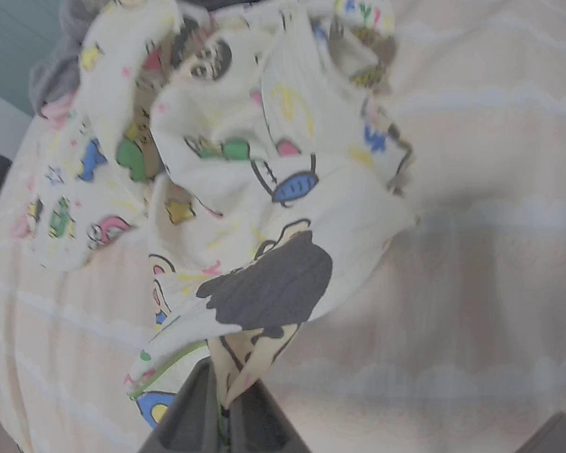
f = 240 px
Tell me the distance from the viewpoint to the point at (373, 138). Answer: It's 90 mm away.
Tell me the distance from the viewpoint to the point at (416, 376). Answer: It's 96 mm away.
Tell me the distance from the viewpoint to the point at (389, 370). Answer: It's 100 mm away.
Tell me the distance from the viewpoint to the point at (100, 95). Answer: It's 109 mm away.
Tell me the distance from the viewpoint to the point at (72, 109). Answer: It's 176 mm away.
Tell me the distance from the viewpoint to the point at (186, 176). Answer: It's 113 mm away.
